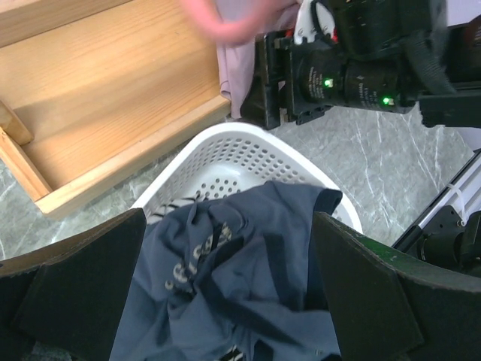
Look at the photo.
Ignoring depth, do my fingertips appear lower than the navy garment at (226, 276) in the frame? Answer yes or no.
no

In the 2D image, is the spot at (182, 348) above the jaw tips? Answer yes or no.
no

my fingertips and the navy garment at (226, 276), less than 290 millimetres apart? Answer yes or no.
yes

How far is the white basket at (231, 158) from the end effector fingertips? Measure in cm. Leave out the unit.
24.6

